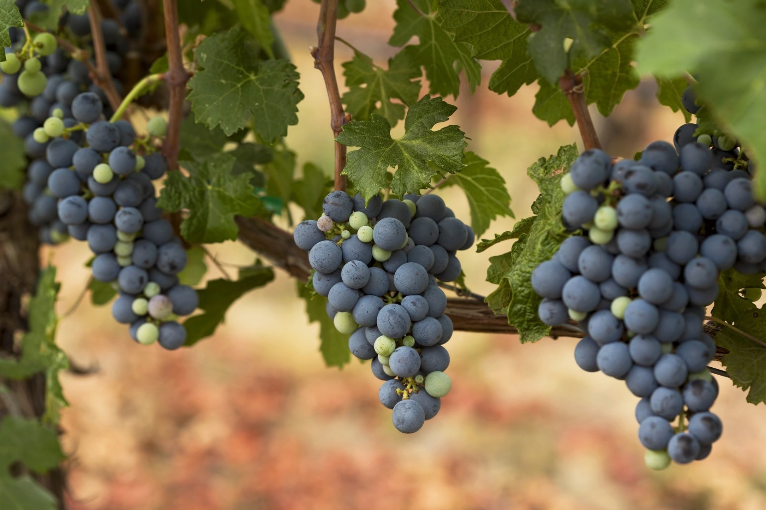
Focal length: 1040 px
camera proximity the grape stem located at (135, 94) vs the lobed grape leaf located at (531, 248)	The lobed grape leaf
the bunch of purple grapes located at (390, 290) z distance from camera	498 millimetres
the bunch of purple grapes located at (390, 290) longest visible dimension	112 millimetres
